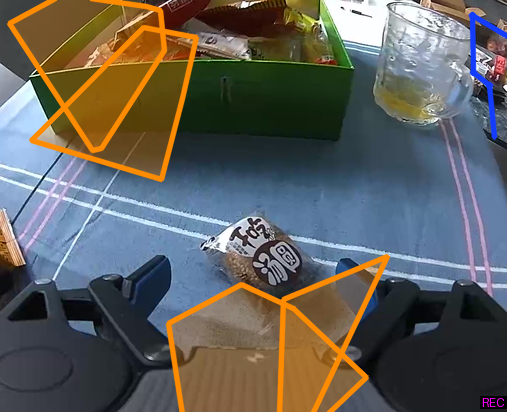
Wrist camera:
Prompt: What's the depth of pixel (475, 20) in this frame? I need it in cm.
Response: 145.8 centimeters

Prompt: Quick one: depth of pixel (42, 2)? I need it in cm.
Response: 42.4 centimeters

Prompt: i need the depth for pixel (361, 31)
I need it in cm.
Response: 63.0 centimeters

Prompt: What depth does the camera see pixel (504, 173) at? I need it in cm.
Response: 62.1 centimeters

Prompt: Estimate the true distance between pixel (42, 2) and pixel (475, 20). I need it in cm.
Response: 236.3 centimeters

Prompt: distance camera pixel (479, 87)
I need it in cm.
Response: 62.0 centimeters

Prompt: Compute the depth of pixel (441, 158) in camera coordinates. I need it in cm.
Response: 24.2 centimeters

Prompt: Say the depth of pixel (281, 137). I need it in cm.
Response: 25.3 centimeters

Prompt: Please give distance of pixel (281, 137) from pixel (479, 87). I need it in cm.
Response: 71.9 centimeters

